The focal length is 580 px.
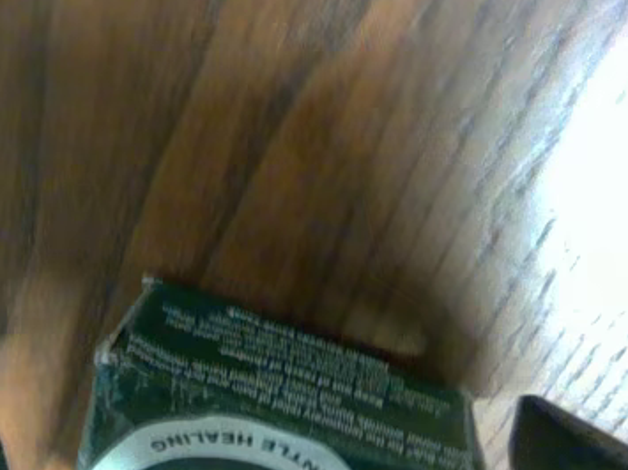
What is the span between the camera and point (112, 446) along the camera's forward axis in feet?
0.285

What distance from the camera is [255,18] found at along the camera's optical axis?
0.085m

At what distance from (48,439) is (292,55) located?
0.100 m

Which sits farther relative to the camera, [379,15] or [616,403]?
[616,403]

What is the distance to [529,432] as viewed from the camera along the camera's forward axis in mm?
89

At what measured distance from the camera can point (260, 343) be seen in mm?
99

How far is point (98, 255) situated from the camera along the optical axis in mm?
103

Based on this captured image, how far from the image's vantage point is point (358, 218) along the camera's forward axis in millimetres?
97

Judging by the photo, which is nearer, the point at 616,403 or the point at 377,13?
the point at 377,13

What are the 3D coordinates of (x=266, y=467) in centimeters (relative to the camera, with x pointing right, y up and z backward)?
(-0.7, -3.5, -8.5)

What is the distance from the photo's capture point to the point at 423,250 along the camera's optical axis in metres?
0.098

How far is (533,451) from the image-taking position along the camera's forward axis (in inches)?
3.23

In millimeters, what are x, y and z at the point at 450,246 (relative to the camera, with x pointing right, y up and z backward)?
(22, -2, -98)

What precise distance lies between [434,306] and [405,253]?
0.037 ft

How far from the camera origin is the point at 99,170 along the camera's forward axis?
96 mm

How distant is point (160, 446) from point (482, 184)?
6.4cm

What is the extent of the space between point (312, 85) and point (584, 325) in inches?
2.39

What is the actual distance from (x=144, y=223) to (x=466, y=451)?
66 millimetres

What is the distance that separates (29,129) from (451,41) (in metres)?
0.070

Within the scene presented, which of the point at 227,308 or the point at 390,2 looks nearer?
the point at 390,2

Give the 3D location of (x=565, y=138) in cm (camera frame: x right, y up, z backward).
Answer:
(3.6, 1.4, -9.0)
